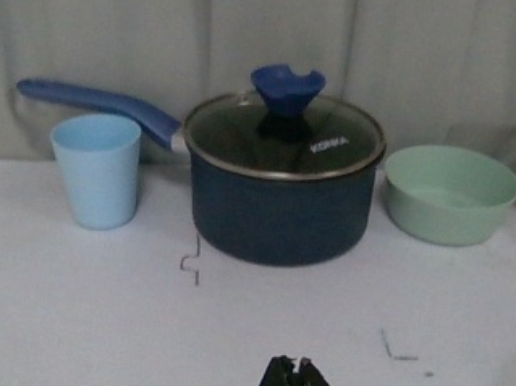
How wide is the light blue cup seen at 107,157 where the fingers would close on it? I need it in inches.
Around 2.5 in, I'd say.

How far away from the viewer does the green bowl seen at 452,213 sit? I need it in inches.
I'd say 21.5 in.

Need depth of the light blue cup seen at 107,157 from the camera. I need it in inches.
That's 20.8 in.

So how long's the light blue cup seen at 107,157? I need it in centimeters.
It comes to about 10.3 cm.

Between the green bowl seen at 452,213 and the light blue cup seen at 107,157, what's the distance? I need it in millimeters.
About 292 mm.

